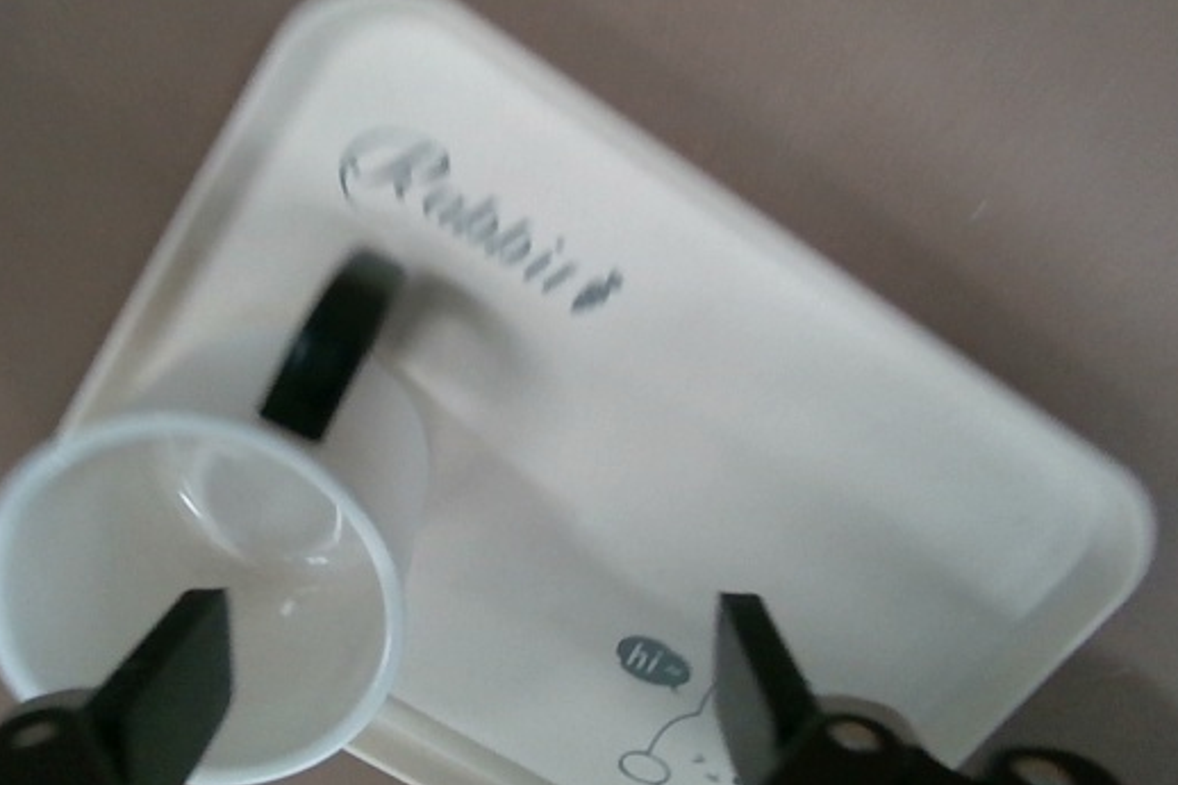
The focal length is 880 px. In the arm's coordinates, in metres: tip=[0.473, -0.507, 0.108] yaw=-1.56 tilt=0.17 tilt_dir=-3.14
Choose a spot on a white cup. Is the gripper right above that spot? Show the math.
White cup: pixel (183, 560)
Where the gripper would land: (493, 425)
Offset right in the image ≈ -0.091 m
Offset up in the image ≈ -0.033 m
Image right, in the arm's axes = (cos(yaw), sin(yaw)) = (cos(-1.56), sin(-1.56)) = (0.011, -1.000)
Image up, in the arm's axes = (-sin(yaw), cos(yaw)) = (1.000, 0.011)
Move = offset right × image right + offset up × image up = -0.091 × (0.011, -1.000) + (-0.033) × (1.000, 0.011) = (-0.034, 0.091) m
New position = tip + move = (0.473, -0.507) + (-0.034, 0.091) = (0.439, -0.416) m
Distance to move = √((-0.034)² + 0.091²) = 0.097 m
Lined up (within 0.02 m)? 0.097 ≥ 0.02, so no
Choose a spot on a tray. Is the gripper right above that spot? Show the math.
Tray: pixel (819, 419)
Where the gripper would land: (493, 425)
Offset right in the image ≈ 0.099 m
Offset up in the image ≈ 0.000 m
Image right, in the arm's axes = (cos(yaw), sin(yaw)) = (cos(-1.56), sin(-1.56)) = (0.011, -1.000)
Image up, in the arm's axes = (-sin(yaw), cos(yaw)) = (1.000, 0.011)
Move = offset right × image right + offset up × image up = 0.099 × (0.011, -1.000) + 0.000 × (1.000, 0.011) = (0.001, -0.099) m
New position = tip + move = (0.473, -0.507) + (0.001, -0.099) = (0.474, -0.606) m
Distance to move = √(0.001² + (-0.099)²) = 0.099 m
Lined up (within 0.02 m)? 0.099 ≥ 0.02, so no
